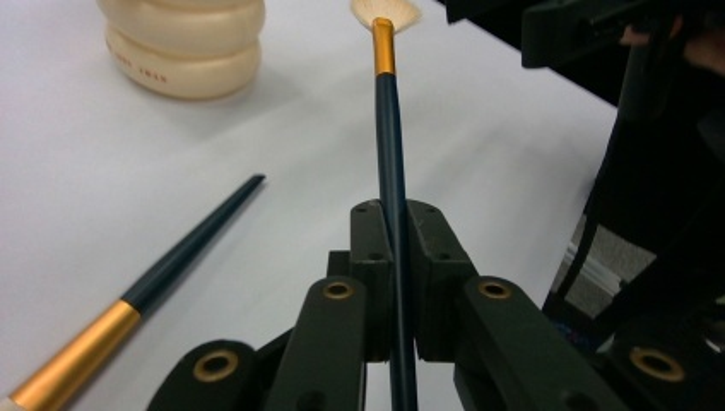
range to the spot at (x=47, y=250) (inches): 6.8
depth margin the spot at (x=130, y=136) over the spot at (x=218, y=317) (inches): 2.0
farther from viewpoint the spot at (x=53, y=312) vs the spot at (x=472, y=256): spot at (x=472, y=256)
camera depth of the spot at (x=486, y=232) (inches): 10.5
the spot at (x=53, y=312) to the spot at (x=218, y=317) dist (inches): 2.6
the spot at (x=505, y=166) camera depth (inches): 12.7
